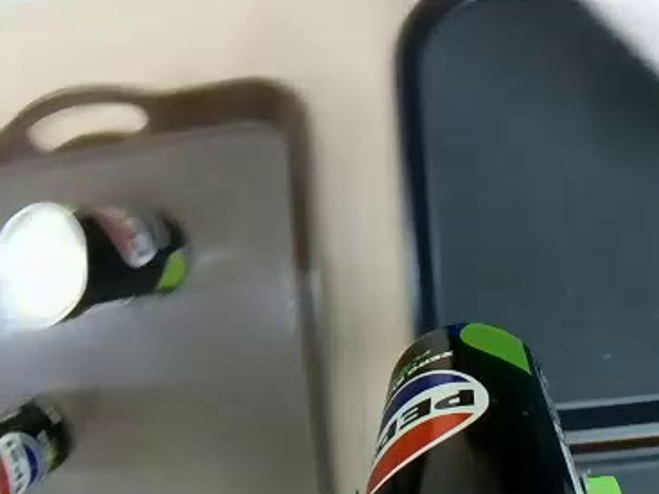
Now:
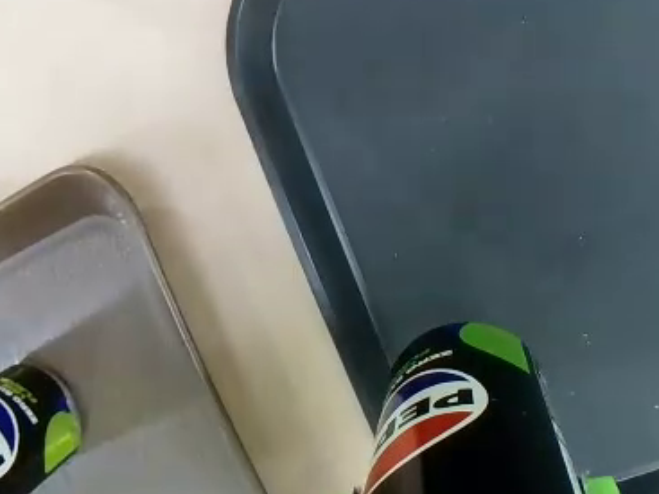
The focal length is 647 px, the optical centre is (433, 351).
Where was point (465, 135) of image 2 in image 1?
[528, 143]
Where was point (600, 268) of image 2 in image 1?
[592, 250]
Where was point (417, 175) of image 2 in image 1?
[492, 159]
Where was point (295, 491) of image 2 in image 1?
[335, 364]
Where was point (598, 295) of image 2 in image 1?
[587, 268]
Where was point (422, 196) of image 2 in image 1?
[491, 174]
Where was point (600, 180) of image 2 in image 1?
[604, 194]
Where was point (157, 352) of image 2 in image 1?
[269, 231]
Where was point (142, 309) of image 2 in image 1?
[270, 197]
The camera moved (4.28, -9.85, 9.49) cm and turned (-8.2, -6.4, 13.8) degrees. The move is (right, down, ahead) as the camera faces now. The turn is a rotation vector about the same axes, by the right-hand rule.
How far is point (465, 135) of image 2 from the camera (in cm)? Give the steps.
In image 1: (528, 143)
Lens distortion: too large to triangulate
Depth ≈ 22.0 cm
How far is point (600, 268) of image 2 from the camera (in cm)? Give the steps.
In image 1: (592, 250)
Lens distortion: small
Corrected for the turn = (592, 250) rotated by (8.2, 6.4, -13.8) degrees = (635, 101)
Shift in y = 101 − 268 = -167 px
Pixels from centre = 101 − 351 = -250 px
Depth = (focal length × move down − pixels from centre × move ahead) / shift = (647 × (-9.85) − (-250) × 9.49) / (-167) = (-6372.95 − (-2372.5)) / (-167) = -4000.45 / (-167) = 24.0 cm
